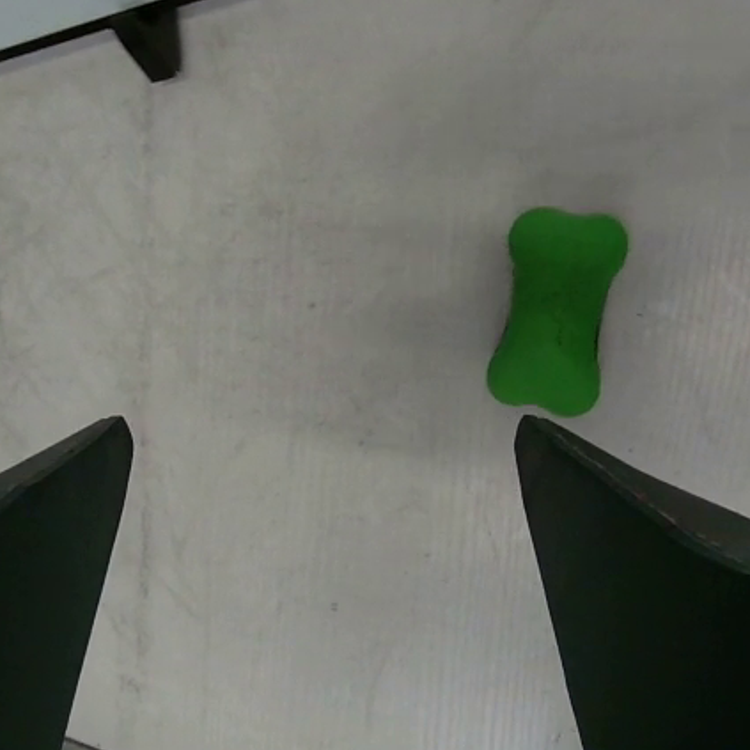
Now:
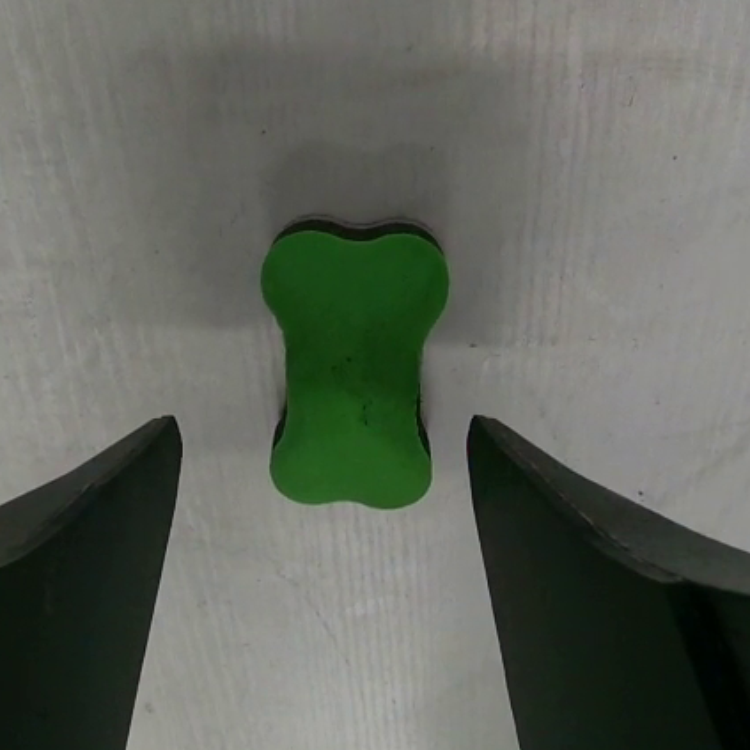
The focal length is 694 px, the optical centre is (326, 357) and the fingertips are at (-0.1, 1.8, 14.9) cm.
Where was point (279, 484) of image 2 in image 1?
[491, 386]
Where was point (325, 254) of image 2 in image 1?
[550, 223]
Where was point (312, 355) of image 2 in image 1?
[531, 290]
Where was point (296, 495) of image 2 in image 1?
[501, 396]
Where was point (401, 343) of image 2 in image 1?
[593, 285]
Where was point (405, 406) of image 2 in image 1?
[587, 336]
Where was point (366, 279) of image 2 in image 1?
[574, 240]
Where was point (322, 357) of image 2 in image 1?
[537, 291]
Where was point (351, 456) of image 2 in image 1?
[545, 367]
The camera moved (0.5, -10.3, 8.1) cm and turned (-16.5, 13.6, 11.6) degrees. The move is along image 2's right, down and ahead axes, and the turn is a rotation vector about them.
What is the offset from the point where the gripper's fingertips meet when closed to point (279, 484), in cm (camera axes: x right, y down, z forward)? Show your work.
Same point in image 1: (491, 386)
Lens distortion: small
Corrected for the turn = (491, 386) rotated by (16.5, -13.6, -11.6) degrees = (308, 167)
Disparity in y = 167 - 484 = -317 px
Pixels from centre = 167 - 357 = -190 px
Depth = (focal length * move down - pixels from centre * move ahead) / disparity = (694 * (-10.3) - (-190) * 8.1) / (-317) = (-7148.2 - (-1539)) / (-317) = -5609.2 / (-317) = 17.7 cm
Right of the camera = (x - centre x) * depth / focal length = (279 - 326) * 17.7 / 694 = -1.2 cm
Down from the camera = (y - centre y) * depth / focal length = (484 - 357) * 17.7 / 694 = 3.2 cm
From the fingertips = (right, down, depth) - fingertips = (-1.2, 3.2, 17.7) - (-0.1, 1.8, 14.9) = (-1.1, 1.4, 2.8) cm
Between the fingers? no
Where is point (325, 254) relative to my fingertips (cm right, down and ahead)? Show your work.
Same point in image 1: (550, 223)
Lens distortion: small
Corrected for the turn = (550, 223) rotated by (16.5, -13.6, -11.6) degrees = (338, -21)
Disparity in y = -21 - 254 = -275 px
Pixels from centre = -21 - 357 = -378 px
Depth = (focal length * move down - pixels from centre * move ahead) / disparity = (694 * (-10.3) - (-378) * 8.1) / (-275) = (-7148.2 - (-3061.8)) / (-275) = -4086.4 / (-275) = 14.9 cm
Right of the camera = (x - centre x) * depth / focal length = (325 - 326) * 14.9 / 694 = 0.0 cm
Down from the camera = (y - centre y) * depth / focal length = (254 - 357) * 14.9 / 694 = -2.2 cm
From the fingertips = (right, down, depth) - fingertips = (0.0, -2.2, 14.9) - (-0.1, 1.8, 14.9) = (0.1, -4.0, 0.0) cm
Between the fingers? no
